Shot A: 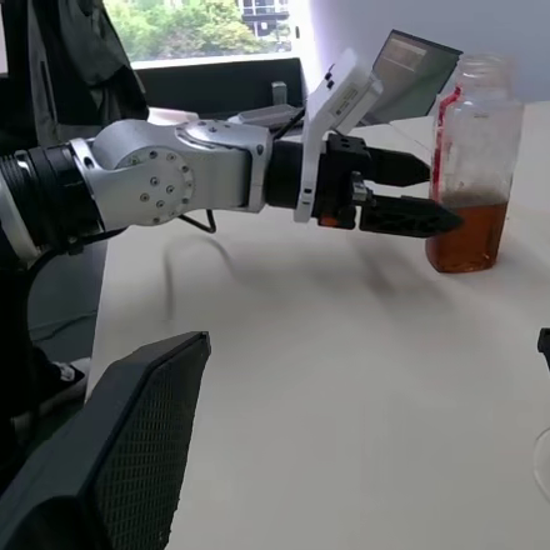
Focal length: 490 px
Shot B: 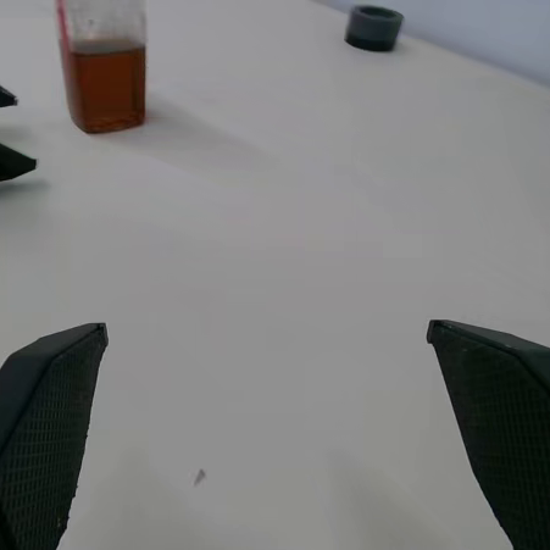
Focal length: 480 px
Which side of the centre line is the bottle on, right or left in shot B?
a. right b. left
b
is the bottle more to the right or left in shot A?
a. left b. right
b
